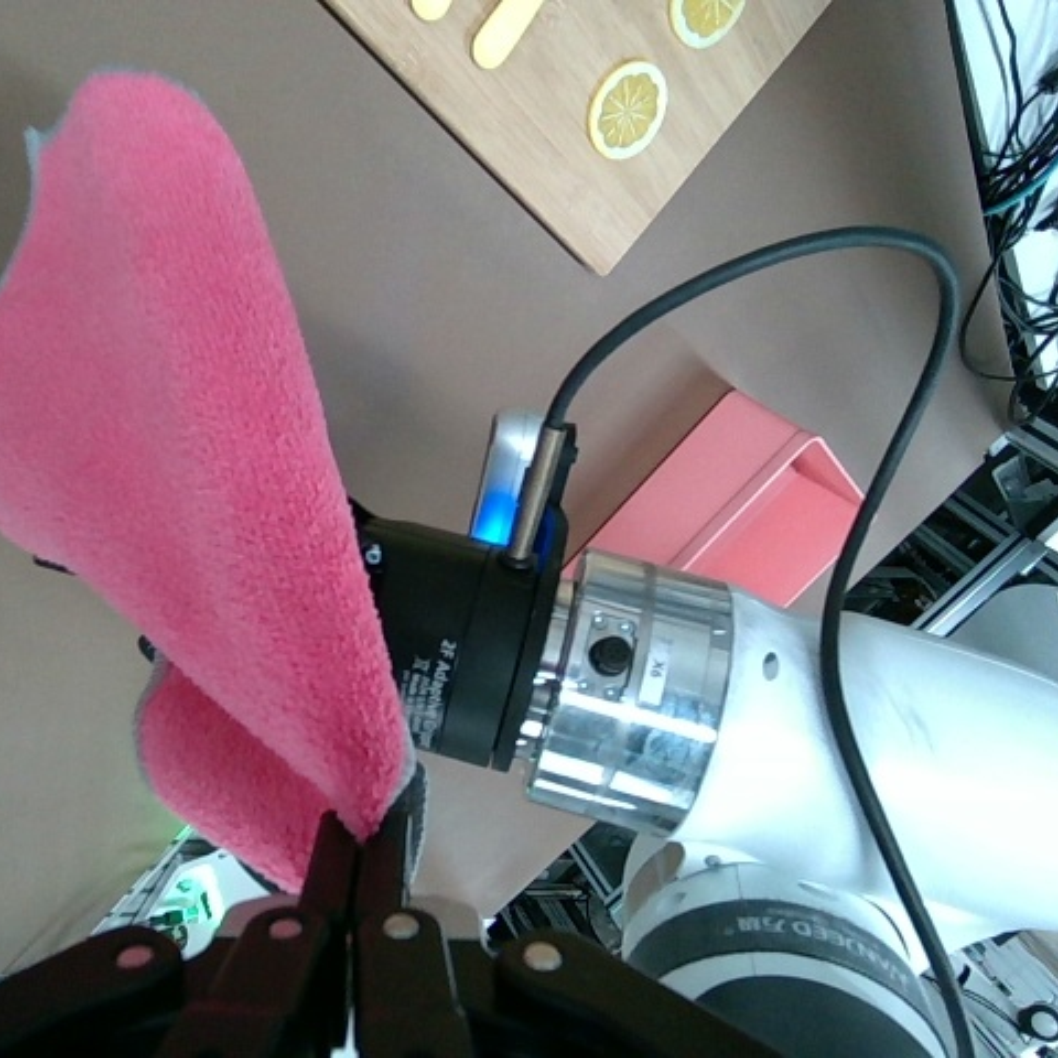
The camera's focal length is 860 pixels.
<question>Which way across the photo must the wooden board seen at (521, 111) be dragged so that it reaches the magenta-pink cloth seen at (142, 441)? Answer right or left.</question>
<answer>left</answer>
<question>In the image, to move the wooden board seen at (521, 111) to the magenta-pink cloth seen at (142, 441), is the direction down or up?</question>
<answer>down</answer>
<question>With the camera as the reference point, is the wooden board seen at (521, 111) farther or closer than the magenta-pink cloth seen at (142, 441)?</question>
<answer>farther</answer>
